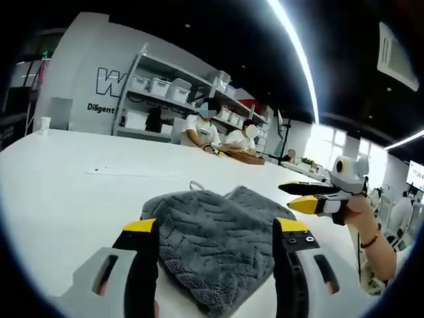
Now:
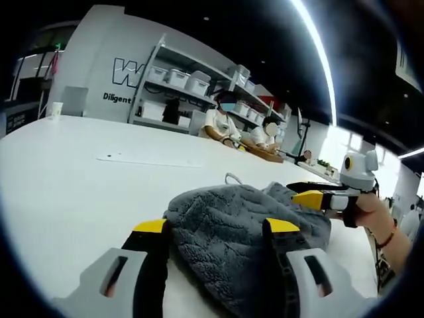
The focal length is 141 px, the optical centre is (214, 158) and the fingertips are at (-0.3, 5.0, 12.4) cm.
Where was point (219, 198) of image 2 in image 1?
[179, 201]
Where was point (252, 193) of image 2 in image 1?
[210, 197]
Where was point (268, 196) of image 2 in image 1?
[226, 198]
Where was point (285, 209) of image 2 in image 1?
[240, 209]
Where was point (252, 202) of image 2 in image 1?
[209, 204]
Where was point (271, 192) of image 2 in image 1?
[236, 195]
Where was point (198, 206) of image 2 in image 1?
[162, 207]
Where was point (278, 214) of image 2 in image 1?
[232, 214]
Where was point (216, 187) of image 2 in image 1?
[179, 193]
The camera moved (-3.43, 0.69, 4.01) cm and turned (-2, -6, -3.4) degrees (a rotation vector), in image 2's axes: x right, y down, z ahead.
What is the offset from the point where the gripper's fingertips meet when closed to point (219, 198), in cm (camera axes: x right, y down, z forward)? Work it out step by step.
Match in image 1: (179, 201)
Lens distortion: too large to triangulate
Depth by eye ≈ 13.5 cm
Right of the camera = (x - centre x) · depth / focal length = (219 - 214) · 13.5 / 141 = 0.5 cm
Down from the camera = (y - centre y) · depth / focal length = (198 - 158) · 13.5 / 141 = 3.8 cm
Offset = (right, down, depth) - fingertips = (0.5, 3.8, 13.5) - (-0.3, 5.0, 12.4) = (0.8, -1.2, 1.1) cm
Between the fingers? maybe
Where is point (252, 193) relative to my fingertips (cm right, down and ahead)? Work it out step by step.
Match in image 1: (210, 197)
Lens distortion: too large to triangulate
Depth by eye ≈ 16.5 cm
Right of the camera ≈ 4.7 cm
Down from the camera ≈ 4.3 cm
Offset = (right, down, depth) - fingertips = (4.7, 4.3, 16.5) - (-0.3, 5.0, 12.4) = (5.0, -0.7, 4.1) cm
Between the fingers? no
